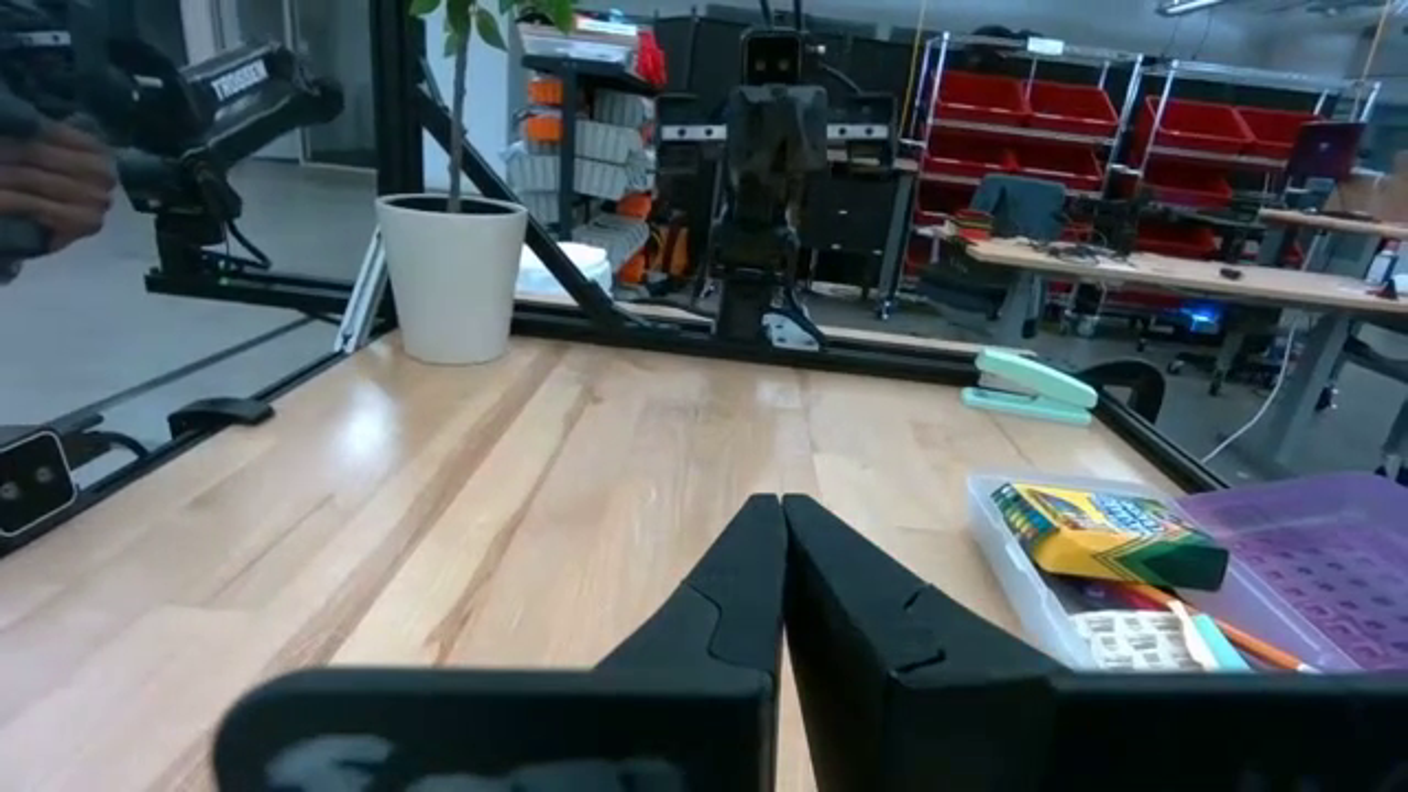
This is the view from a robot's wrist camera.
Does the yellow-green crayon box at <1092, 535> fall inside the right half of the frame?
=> Yes
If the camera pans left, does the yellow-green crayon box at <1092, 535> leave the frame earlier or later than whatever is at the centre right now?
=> Earlier
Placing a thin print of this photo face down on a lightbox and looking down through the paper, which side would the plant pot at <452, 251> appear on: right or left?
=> Right
